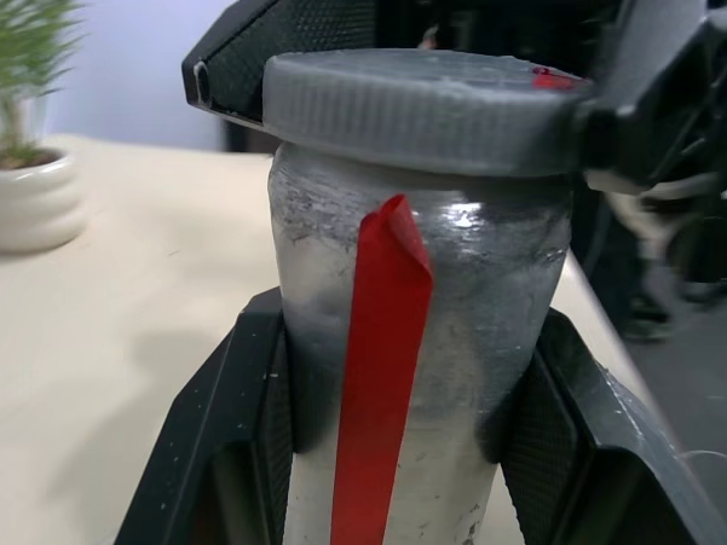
Query: Is the separation between the jar at [410, 378] and the camera under 5 cm?
A. Yes
B. No
Result: B. No
Query: Find the depth of point [432, 488].
A. 4 cm
B. 7 cm
Result: B. 7 cm
Query: How far away from the viewer does point [335, 491] sit?
A. 14 cm
B. 7 cm
C. 28 cm
D. 55 cm
Result: B. 7 cm
Query: Judge whether point [442, 405] lies more than 10 cm away from the camera.
A. No
B. Yes
Result: A. No
Query: How far off is point [367, 313] from the jar at [410, 378]? A rough figure will do.
Result: 1 cm
Query: Which object has the greater depth, point [293, 144] or point [85, 242]?
A. point [293, 144]
B. point [85, 242]
Result: B. point [85, 242]
